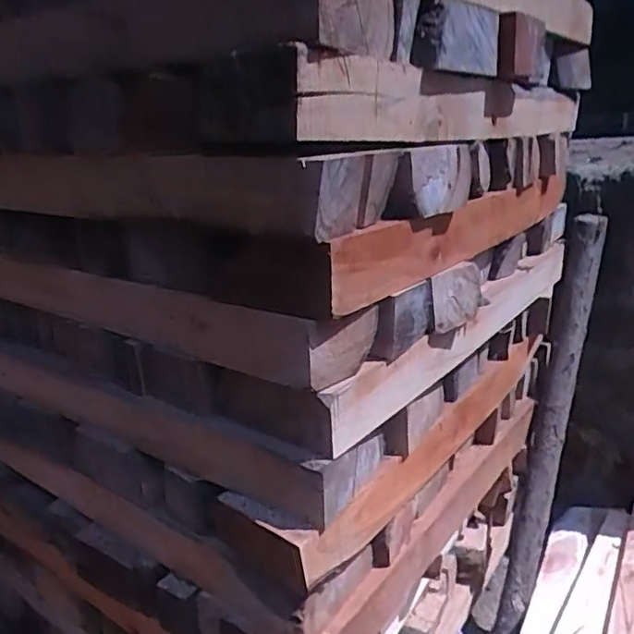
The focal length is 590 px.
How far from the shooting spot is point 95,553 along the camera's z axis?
3.488 feet

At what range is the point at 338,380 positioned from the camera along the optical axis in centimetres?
73.7

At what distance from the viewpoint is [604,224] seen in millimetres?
1683

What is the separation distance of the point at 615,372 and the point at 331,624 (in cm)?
125.9

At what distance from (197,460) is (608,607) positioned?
102.1 cm

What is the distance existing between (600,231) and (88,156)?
1.377 m

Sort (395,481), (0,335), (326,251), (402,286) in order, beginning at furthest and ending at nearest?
(0,335)
(395,481)
(402,286)
(326,251)

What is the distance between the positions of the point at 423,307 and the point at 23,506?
3.026 ft

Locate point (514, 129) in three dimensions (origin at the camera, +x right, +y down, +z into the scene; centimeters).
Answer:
(37.7, -35.8, 111.8)

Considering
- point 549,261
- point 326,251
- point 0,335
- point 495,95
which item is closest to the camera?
point 326,251

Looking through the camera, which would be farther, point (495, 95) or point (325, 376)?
point (495, 95)

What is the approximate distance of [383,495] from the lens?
88.3 cm

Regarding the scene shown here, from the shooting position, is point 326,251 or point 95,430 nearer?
point 326,251

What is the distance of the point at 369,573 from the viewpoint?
951 mm

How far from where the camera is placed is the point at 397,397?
85.6cm

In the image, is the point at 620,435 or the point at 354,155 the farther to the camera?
the point at 620,435

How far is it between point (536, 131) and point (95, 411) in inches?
40.85

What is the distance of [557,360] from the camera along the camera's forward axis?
5.160 feet

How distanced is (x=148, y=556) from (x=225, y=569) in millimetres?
197

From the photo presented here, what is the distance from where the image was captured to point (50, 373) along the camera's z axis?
112.4 centimetres

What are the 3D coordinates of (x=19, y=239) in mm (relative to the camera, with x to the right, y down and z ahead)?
(-555, -144, 1094)

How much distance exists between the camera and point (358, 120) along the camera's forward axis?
0.697 m

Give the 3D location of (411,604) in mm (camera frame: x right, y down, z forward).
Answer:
(198, 603, 1225)
